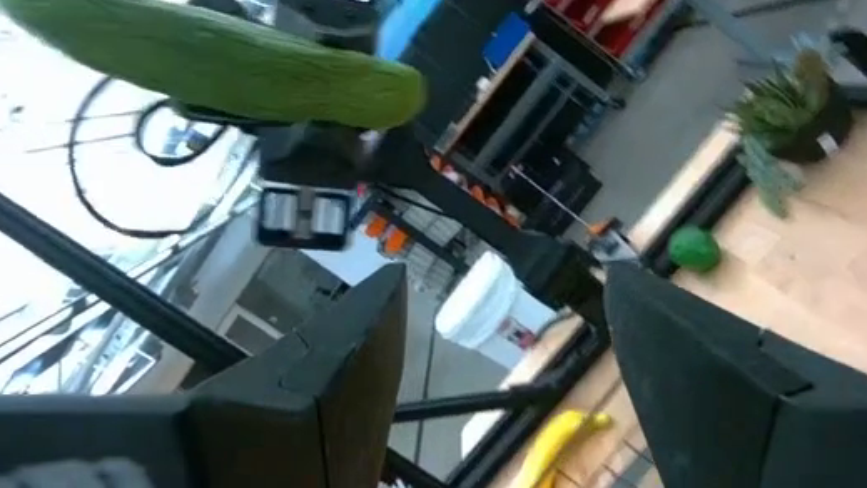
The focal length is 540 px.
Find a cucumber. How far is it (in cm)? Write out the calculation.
Position in the image: (223, 62)
Edge pixels: (192, 104), (215, 12)
Apparent span = √((215 - 192)² + (104 - 12)²) = 95 px
Real span ≈ 3.7 cm
Distance = focal length · real span / apparent span = 540 · 3.7 / 95 = 21.0 cm
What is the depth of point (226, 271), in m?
5.374
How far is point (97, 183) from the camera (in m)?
3.789
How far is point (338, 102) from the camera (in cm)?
23.4
